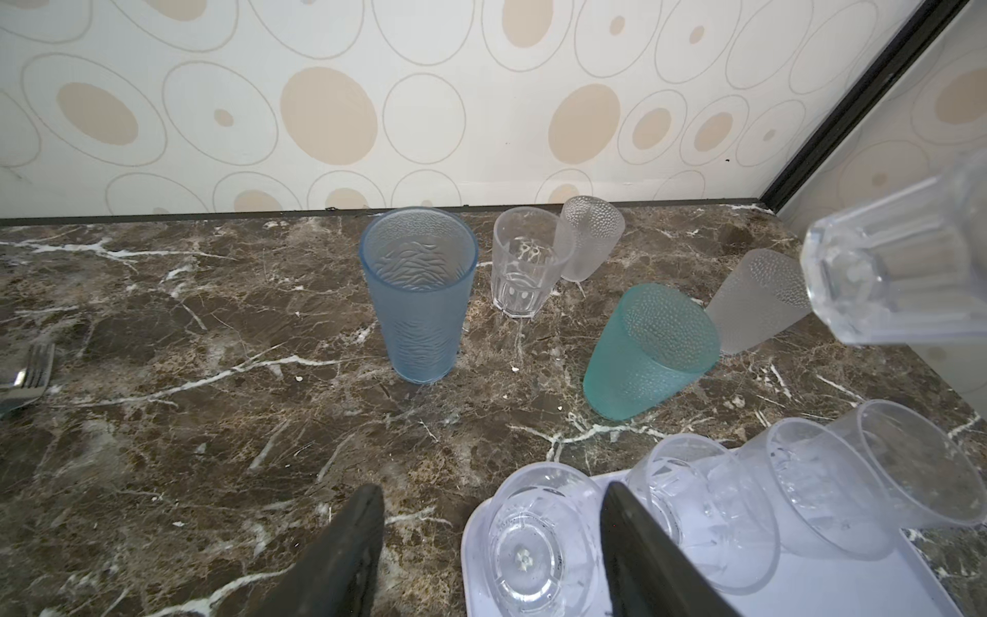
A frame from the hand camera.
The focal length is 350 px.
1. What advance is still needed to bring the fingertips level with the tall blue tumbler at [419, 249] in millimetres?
214
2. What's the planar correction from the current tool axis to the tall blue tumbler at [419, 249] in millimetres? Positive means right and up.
(-54, 0)
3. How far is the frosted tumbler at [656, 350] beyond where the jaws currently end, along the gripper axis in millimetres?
151
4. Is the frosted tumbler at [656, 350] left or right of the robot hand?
right
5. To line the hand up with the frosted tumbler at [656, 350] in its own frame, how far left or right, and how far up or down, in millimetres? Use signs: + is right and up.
(124, -52)
